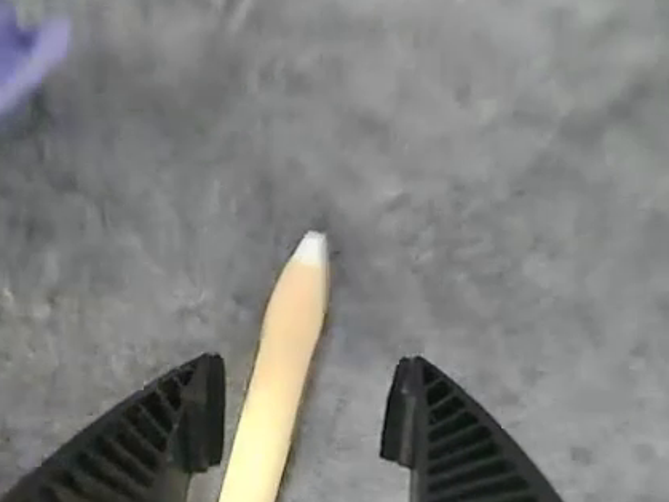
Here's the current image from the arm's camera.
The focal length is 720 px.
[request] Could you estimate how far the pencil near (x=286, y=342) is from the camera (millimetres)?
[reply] 148 millimeters
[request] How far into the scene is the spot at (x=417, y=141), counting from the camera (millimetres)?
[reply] 154 millimeters
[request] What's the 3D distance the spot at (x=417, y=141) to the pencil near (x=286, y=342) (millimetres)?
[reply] 51 millimeters
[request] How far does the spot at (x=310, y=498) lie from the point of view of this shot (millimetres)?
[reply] 155 millimeters
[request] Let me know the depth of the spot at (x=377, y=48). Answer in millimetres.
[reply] 154 millimeters
